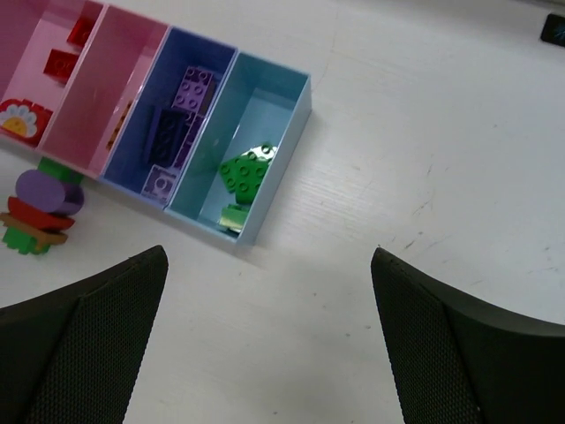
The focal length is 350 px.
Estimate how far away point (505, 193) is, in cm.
35.0
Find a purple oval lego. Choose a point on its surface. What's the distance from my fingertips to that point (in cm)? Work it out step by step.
Where the fingertips would meet: at (268, 255), depth ≈ 14.9 cm
Purple oval lego: at (51, 196), depth ≈ 37.4 cm
Ahead = object depth − fingertip depth = 37.4 − 14.9 = 22.5 cm
Right of the fingertips ≈ -24.6 cm
Down from the fingertips ≈ -3.9 cm
Straight-line distance = √(ahead² + right² + down²) = √(22.5² + (-24.6)² + (-3.9)²) = 33.6 cm
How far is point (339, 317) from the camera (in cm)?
35.5
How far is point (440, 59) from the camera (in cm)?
37.4
